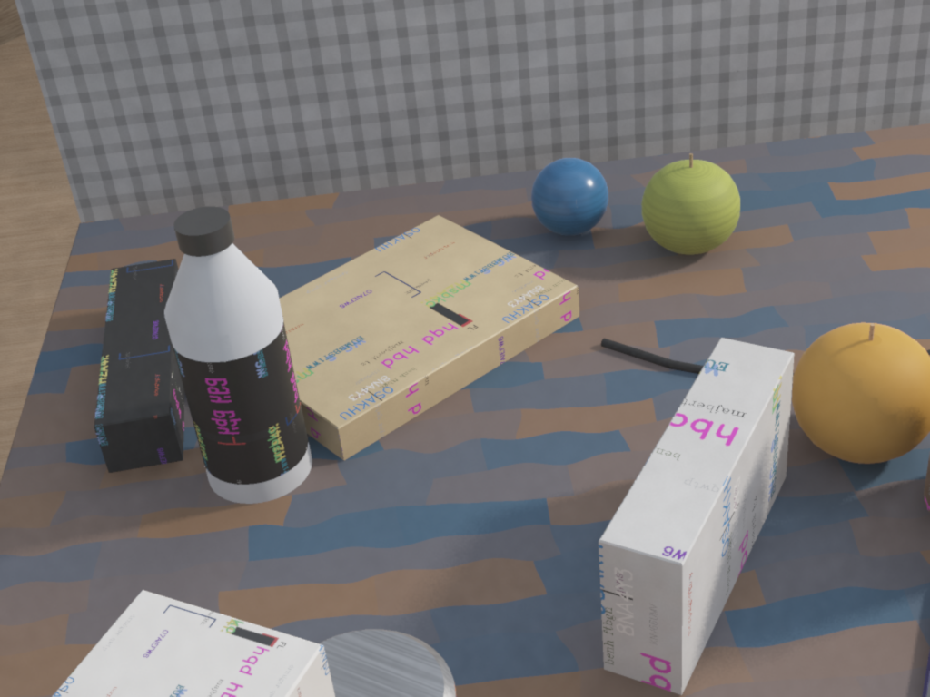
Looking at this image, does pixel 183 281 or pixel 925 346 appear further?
pixel 925 346

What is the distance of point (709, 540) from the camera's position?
0.635 meters

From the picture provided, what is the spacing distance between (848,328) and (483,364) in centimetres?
23.2

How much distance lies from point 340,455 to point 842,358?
29.8cm

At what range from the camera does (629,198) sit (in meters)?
1.038

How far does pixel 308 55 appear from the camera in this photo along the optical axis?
1061 mm

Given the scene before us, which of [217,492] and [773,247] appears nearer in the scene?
[217,492]

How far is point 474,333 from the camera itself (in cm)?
86.6

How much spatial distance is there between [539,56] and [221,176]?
0.917ft

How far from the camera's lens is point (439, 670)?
536 millimetres

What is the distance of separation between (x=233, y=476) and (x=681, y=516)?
0.282 metres

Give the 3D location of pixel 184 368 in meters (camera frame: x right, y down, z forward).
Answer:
(-0.155, 0.011, 0.745)

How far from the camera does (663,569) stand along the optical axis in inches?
23.87

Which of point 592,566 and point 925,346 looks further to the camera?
point 925,346

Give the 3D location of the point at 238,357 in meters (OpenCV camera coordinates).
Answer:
(-0.123, 0.005, 0.731)

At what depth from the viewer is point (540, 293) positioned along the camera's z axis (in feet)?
2.939

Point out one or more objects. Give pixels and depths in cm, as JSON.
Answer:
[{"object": "bottle", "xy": [235, 364], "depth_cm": 73.3}]

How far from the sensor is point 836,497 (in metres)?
0.752
